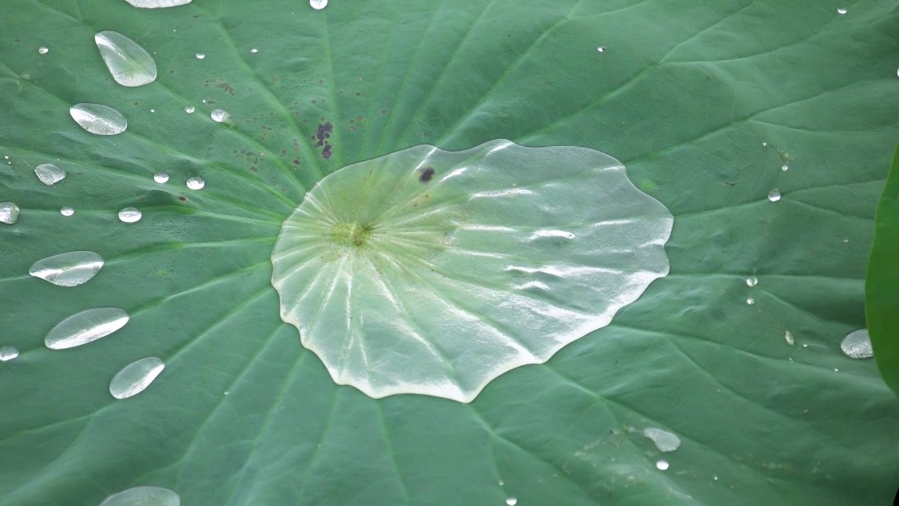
> Now find how far point 258,117 is from the round water bead at pixel 463,262.
A: 15 cm
B: 8 cm
B: 8 cm
> Now find how far the water droplet at pixel 86,327 is from point 553,288.
A: 3 cm
B: 7 cm
C: 14 cm
C: 14 cm
> Now find how far point 48,403 is from point 157,137.
A: 17 cm
B: 9 cm
C: 32 cm
D: 5 cm
B: 9 cm
> How far off is the round water bead at pixel 463,262 from whoever took this picture?
A: 33 cm
B: 13 cm
C: 21 cm
A: 33 cm
